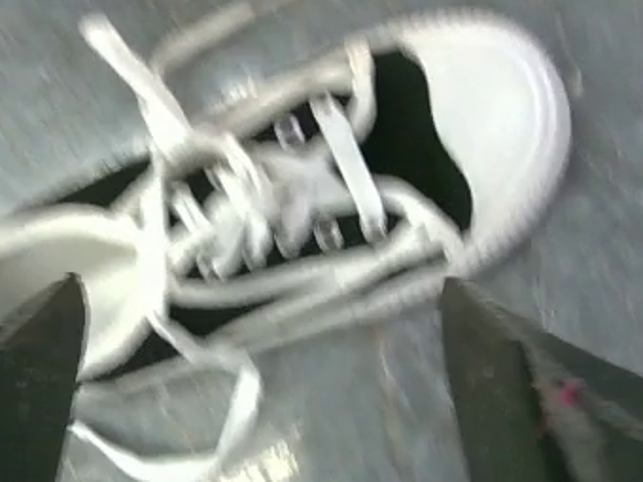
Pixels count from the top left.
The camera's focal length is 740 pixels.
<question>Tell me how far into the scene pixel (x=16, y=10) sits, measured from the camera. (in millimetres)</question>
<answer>316 millimetres</answer>
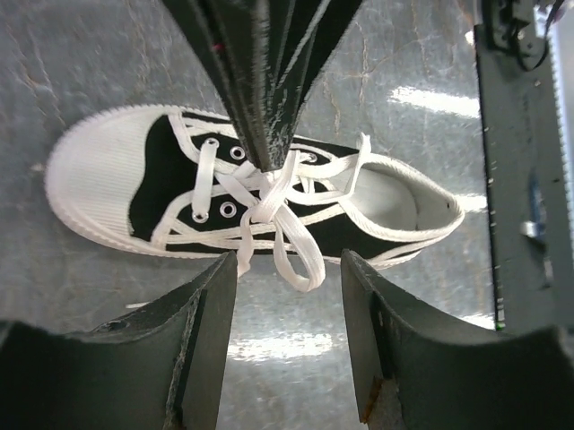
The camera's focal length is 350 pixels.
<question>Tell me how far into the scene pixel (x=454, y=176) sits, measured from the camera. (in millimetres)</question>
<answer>333 millimetres</answer>
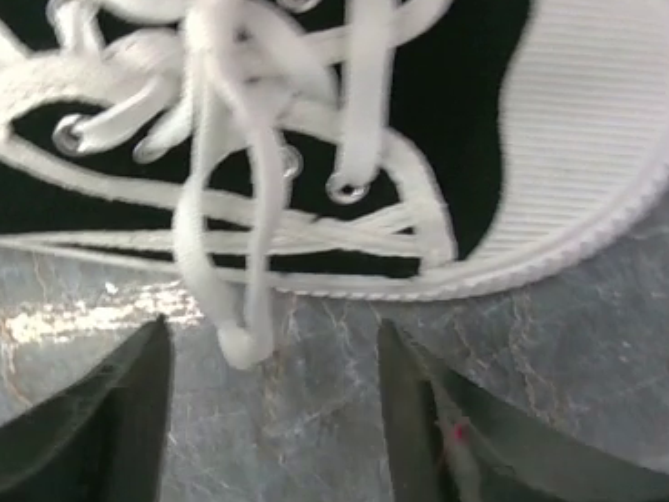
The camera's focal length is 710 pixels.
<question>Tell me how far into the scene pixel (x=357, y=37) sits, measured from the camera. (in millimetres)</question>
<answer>144 millimetres</answer>
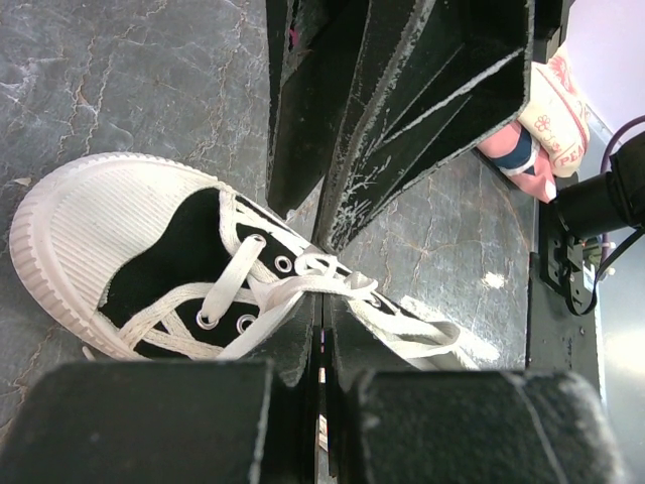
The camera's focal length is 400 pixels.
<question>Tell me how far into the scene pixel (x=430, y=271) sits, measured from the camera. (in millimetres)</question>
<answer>312 millimetres</answer>
